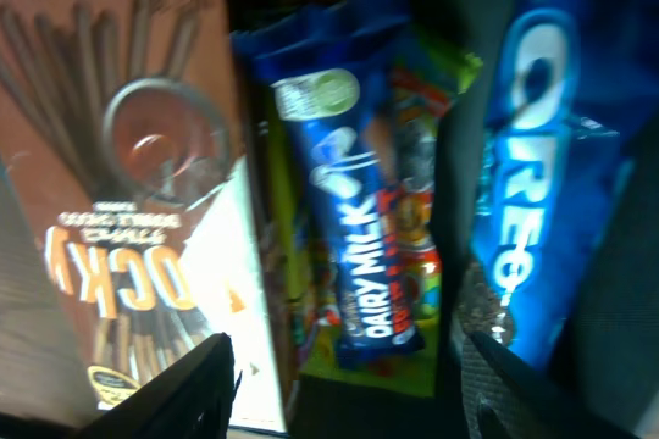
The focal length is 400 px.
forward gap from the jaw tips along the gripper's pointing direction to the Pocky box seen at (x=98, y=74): 2.6 centimeters
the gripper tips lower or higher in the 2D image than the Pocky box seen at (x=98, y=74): Lower
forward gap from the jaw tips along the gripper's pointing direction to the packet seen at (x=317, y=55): 2.9 centimeters
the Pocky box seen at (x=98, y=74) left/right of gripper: Left
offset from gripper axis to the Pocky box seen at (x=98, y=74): Left 5.8 centimeters and up 6.3 centimeters
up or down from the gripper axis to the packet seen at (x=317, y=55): Up
